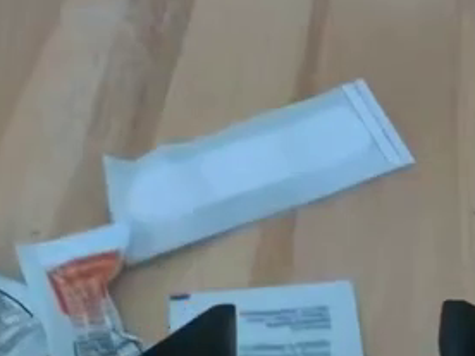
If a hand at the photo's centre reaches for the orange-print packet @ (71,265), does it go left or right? Left
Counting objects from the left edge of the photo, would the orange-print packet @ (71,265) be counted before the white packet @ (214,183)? Yes
